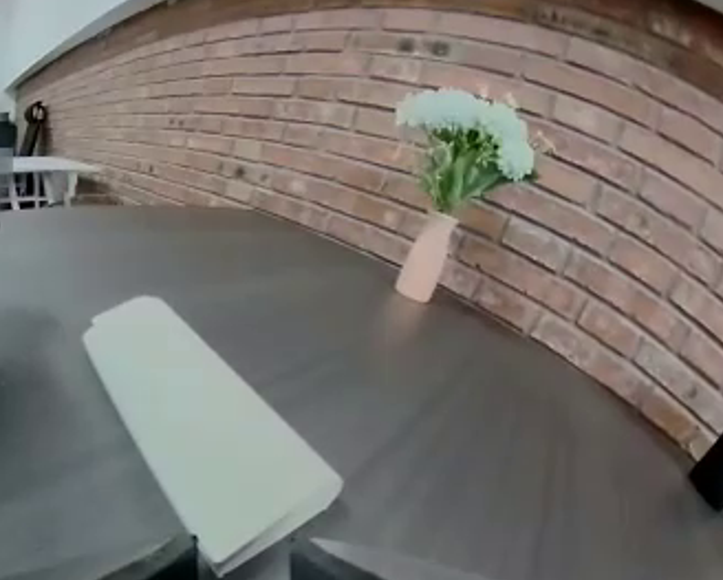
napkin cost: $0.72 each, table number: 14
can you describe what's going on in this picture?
a dark tabletop sits against a brick wall, with a folded white cloth or napkin lying on it and a pale pink vase of white flowers near the wall. parts of a gripper poke in at the bottom edge, and there's some white furniture off in the background on the left.

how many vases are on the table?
just one

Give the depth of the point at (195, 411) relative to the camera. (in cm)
12.0 cm.

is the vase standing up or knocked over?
standing upright

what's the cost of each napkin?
$0.72

